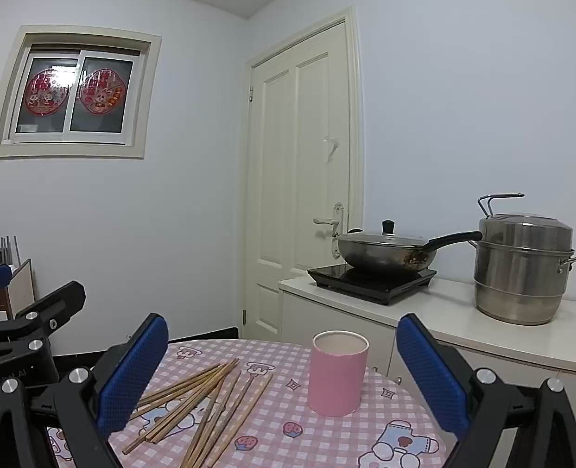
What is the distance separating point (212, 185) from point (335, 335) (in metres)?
1.583

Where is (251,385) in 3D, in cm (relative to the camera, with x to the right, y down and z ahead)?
(-5.9, 25.0, 42.2)

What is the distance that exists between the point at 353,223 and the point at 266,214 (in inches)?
25.41

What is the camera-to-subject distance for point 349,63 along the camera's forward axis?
3.869 ft

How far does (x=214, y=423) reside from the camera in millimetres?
312

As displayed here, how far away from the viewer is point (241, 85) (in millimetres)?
1864

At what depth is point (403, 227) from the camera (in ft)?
3.450

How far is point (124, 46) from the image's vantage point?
1.344 metres

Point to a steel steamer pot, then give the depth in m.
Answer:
(523, 275), 0.451 m

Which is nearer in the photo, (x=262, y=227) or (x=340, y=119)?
(x=340, y=119)

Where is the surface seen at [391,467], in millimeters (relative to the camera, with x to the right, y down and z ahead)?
(122, 270, 233)

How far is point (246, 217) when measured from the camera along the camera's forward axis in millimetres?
1886

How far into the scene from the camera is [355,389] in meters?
0.349

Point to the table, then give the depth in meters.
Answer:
(306, 465), 0.250 meters

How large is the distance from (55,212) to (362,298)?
1.567 m

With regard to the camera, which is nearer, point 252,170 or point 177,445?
point 177,445

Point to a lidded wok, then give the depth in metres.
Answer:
(384,252), 0.721 metres

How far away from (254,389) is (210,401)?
0.079m

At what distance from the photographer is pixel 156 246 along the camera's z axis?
1607 millimetres

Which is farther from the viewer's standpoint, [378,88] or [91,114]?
[91,114]

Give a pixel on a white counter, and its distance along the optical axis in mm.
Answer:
(445, 312), 591 mm

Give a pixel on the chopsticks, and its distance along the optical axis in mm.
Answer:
(206, 419), 321 mm
